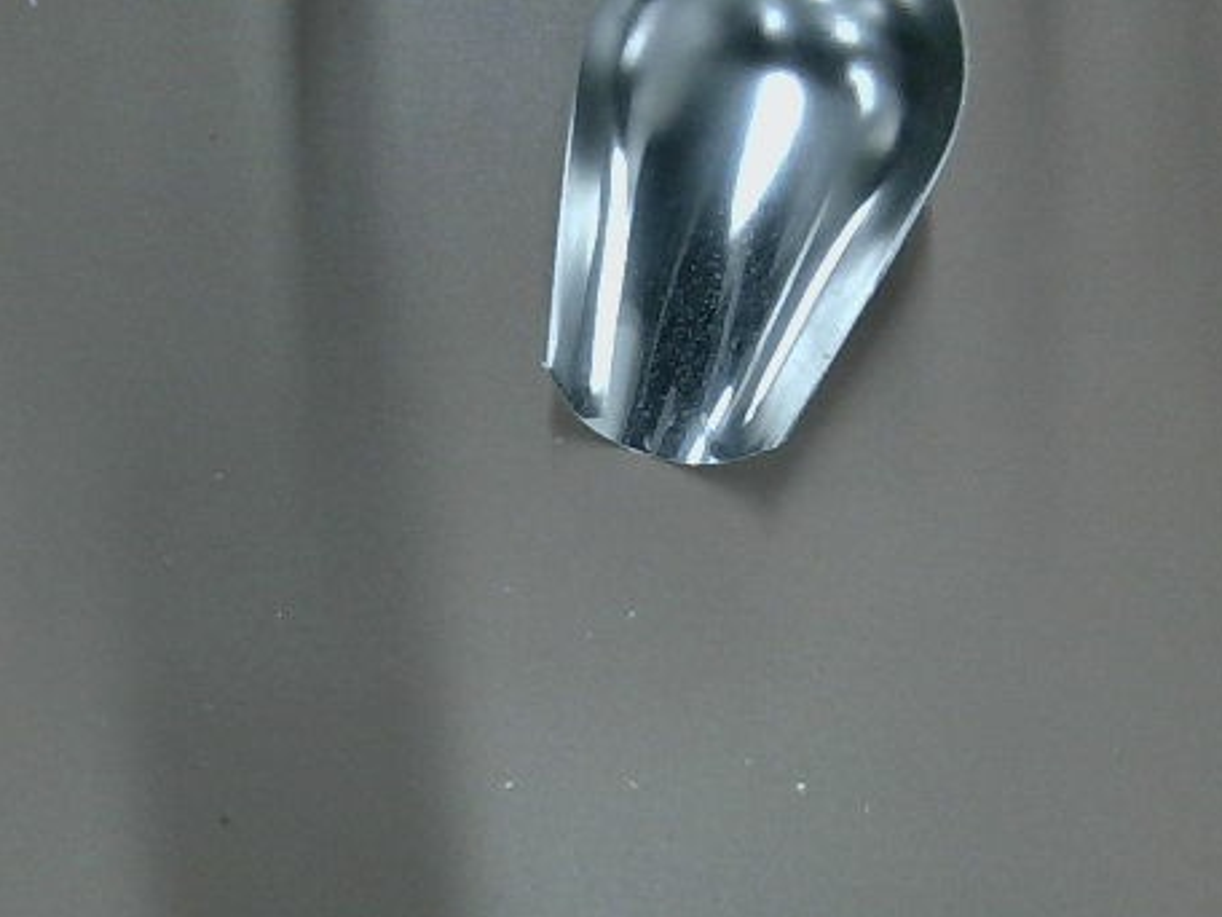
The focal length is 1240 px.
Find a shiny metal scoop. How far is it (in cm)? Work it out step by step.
Location: (770, 97)
Edge pixels: (570, 147), (918, 210)
Size in the image = √((918 - 570)² + (210 - 147)²) = 354 px
True size ≈ 9.2 cm
Depth = focal length × true size / size in the image = 1240 × 9.2 / 354 = 32.2 cm
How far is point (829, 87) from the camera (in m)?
0.320
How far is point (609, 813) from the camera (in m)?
0.355
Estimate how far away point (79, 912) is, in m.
0.361
